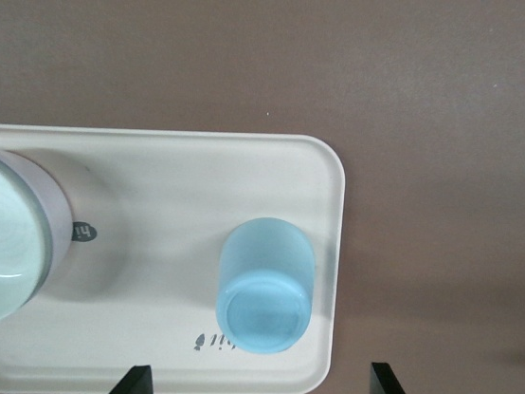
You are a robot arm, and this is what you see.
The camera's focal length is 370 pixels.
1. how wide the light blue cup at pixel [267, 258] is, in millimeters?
Something like 57 millimeters.
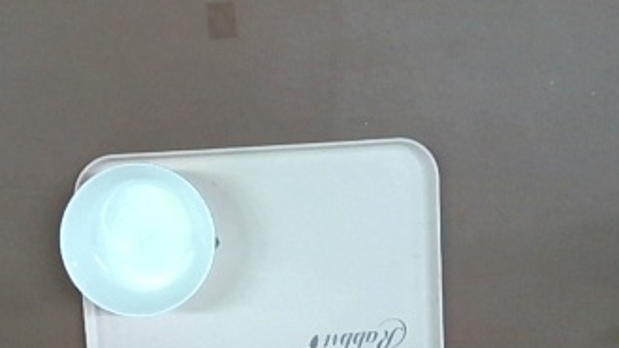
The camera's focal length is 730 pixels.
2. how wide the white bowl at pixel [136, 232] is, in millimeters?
Something like 121 millimeters.
